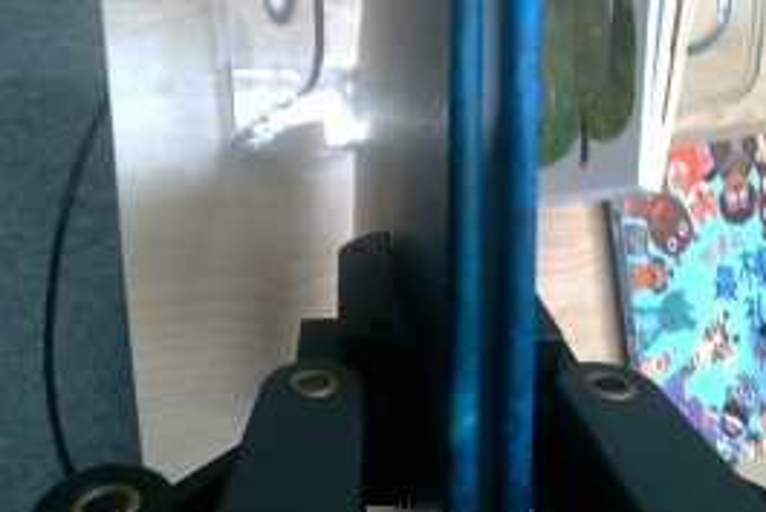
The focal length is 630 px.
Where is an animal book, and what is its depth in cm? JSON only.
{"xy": [747, 212], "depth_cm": 49.5}
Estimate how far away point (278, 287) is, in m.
0.367
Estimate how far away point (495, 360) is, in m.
0.067
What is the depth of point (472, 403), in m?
0.067
